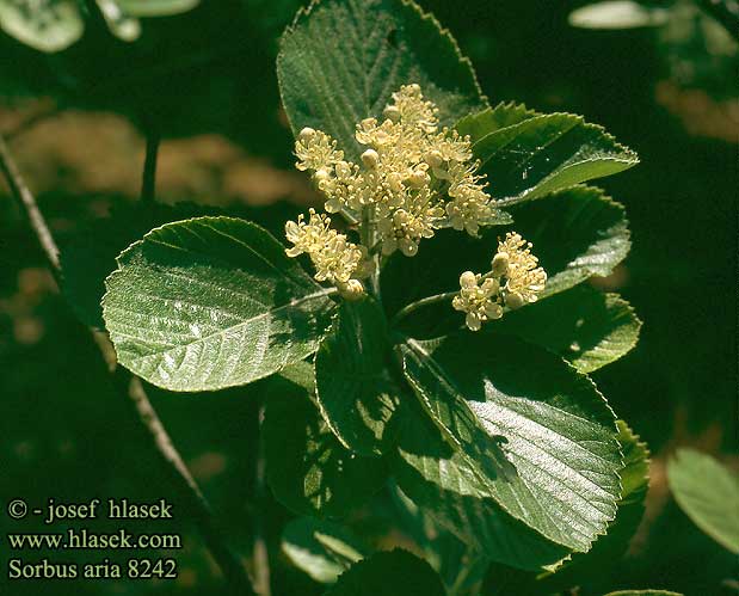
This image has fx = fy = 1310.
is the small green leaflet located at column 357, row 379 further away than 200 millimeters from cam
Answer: yes
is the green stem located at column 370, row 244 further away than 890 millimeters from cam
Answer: no
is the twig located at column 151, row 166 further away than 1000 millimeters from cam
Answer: no
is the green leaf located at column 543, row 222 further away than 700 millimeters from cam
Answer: no
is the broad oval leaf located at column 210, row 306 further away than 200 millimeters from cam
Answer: yes
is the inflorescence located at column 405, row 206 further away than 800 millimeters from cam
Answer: no
